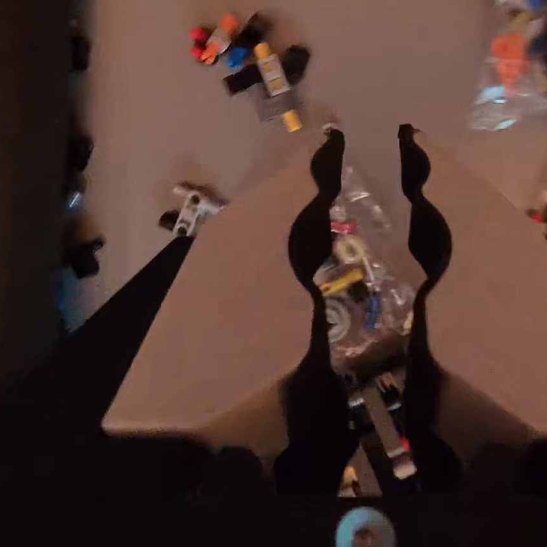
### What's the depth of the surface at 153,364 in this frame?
About 78 mm.

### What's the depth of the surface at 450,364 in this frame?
About 71 mm.

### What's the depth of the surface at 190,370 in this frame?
About 76 mm.

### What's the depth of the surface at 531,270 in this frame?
About 81 mm.

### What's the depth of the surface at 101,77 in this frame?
About 250 mm.

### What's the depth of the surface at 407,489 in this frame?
About 220 mm.

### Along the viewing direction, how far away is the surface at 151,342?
About 81 mm.

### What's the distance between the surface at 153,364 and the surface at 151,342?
About 4 mm.

